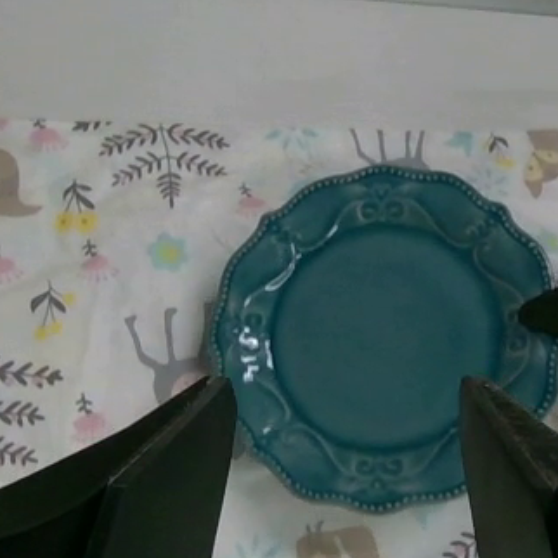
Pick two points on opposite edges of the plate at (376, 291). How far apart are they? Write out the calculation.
Real span ≈ 20.2 cm
Opposite edges: (259, 456), (508, 213)
Span in pixels = sqrt((508 - 259)^2 + (456 - 213)^2) = 348 px
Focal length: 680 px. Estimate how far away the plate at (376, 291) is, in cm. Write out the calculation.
Distance from the camera = focal length * real span / span in pixels = 680 * 20.2 / 348 = 39.5 cm
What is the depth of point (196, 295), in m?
0.441
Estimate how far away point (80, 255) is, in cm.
42.6
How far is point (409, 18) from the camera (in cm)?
57.3
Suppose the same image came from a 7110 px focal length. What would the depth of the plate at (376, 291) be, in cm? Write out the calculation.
Distance from the camera = focal length * real span / span in pixels = 7110 * 20.2 / 348 = 412.7 cm
